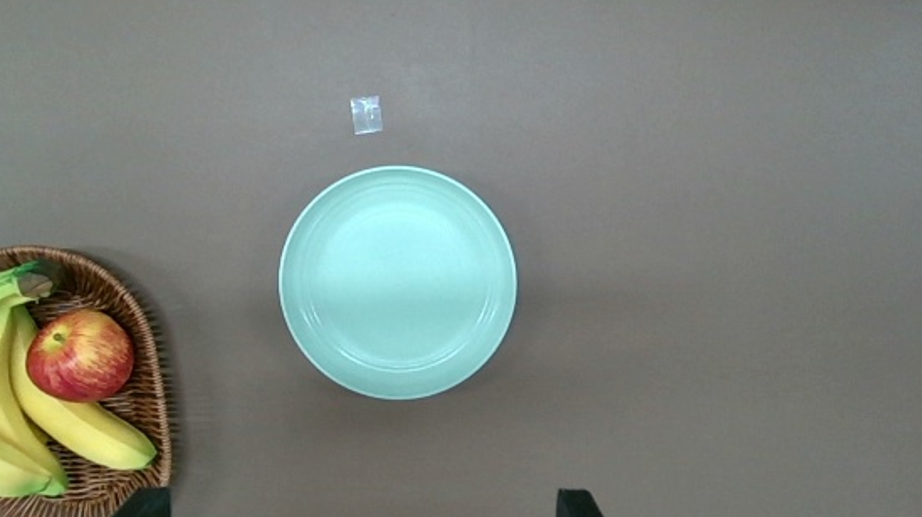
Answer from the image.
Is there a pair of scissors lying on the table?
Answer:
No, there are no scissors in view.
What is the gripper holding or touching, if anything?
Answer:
Nothing visible
Tell me how wide the pale mint-green plate at (398, 282) is.
Answer:
19.8 centimetres
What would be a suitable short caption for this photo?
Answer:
Tabletop with a plate and fruit basket
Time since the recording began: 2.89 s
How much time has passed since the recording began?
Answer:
2.89 s
